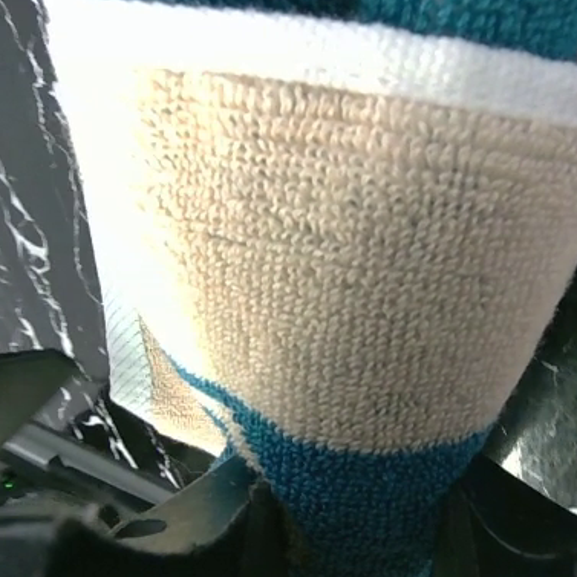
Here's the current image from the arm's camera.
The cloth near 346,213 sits 9.4 centimeters from the gripper's fingertips.
